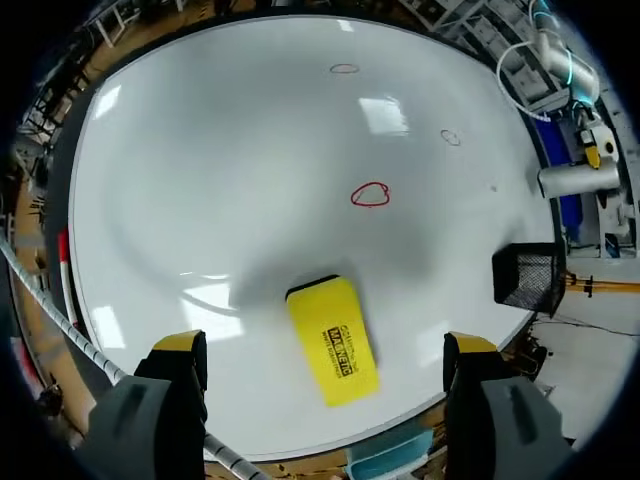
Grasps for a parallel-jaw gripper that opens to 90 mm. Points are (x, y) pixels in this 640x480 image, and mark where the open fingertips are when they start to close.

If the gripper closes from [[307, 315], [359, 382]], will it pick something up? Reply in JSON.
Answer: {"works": false, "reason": "too_narrow"}

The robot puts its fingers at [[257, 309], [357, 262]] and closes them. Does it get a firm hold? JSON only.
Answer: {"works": false, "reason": "off_balance"}

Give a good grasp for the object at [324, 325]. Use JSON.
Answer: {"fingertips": [[292, 355], [371, 326]]}

